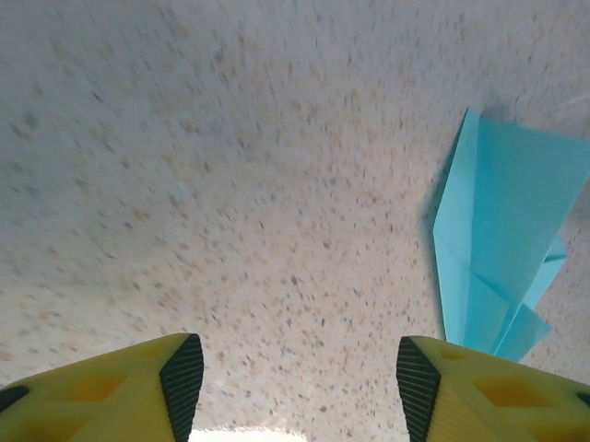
[request] How far does the camera sit from the surface at column 373, row 125, in inches? Reply in plain English.
[reply] Depth: 8.3 in.
[request] Does the camera see the surface at column 514, row 87 from a shorter distance than the surface at column 88, row 273?
[reply] No.
[request] How far is the surface at column 6, row 216 located from the surface at column 514, row 87, in inches? Reply in plain English.
[reply] Best guess: 12.4 in.
[request] How much distance separates the camera from the surface at column 6, row 216, in inches? Reply in plain English.
[reply] 5.5 in, roughly.
[request] How far is the surface at column 139, row 296 from me, looking through this camera, in inches? Reply in plain English.
[reply] Its depth is about 6.3 in.
[request] Of the surface at column 31, row 191 and the surface at column 115, row 381, which one is farther from the camera? Reply in plain English.
[reply] The surface at column 31, row 191 is deeper.
[request] If you stretched a string from the surface at column 139, row 296 straight to the surface at column 115, row 381, how long would it be, in inches? Reply in plain English.
[reply] roughly 3.8 in
